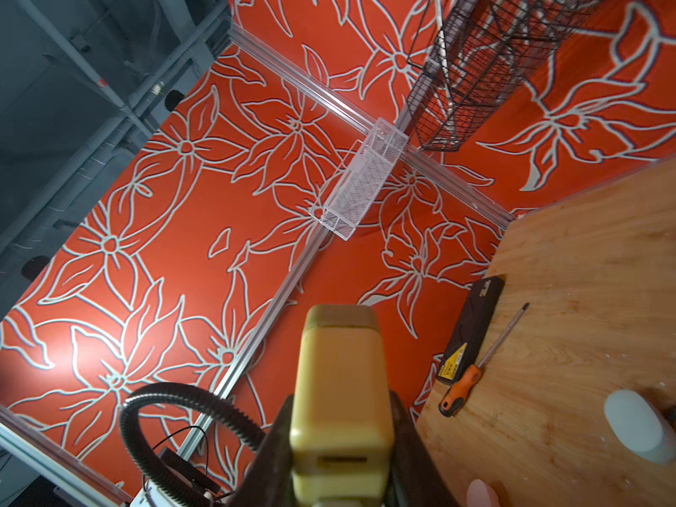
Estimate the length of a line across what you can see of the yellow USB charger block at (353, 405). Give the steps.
Real size ≈ 2.5 cm
Opposite edges: (293, 405), (390, 405)
Size in pixels = 390 - 293 = 97 px
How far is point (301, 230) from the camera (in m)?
0.761
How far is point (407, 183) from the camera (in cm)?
82.7
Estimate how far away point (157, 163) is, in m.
0.738
